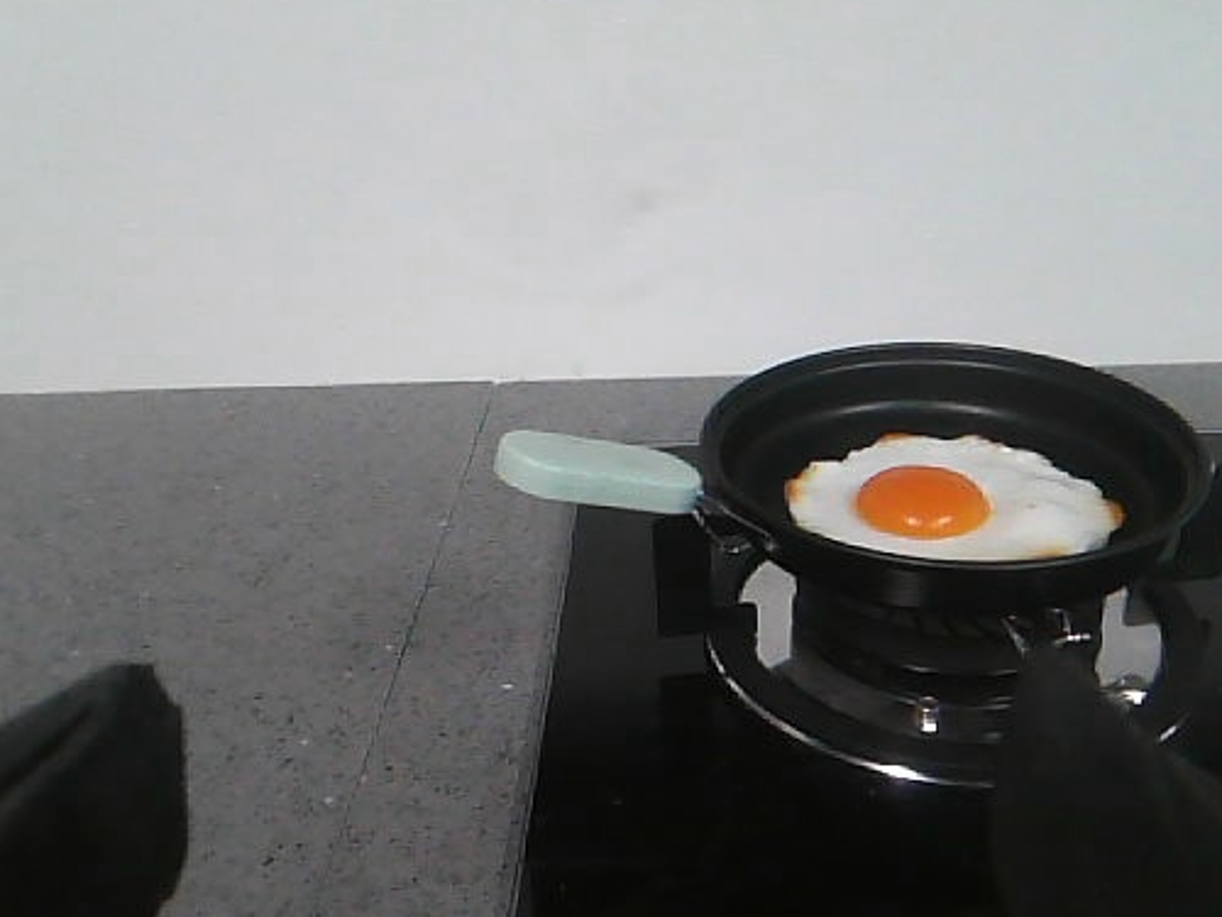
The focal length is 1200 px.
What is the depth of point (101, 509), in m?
0.585
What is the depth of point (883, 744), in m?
0.388
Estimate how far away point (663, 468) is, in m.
0.360
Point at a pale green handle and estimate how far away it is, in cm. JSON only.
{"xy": [553, 465], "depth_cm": 33.9}
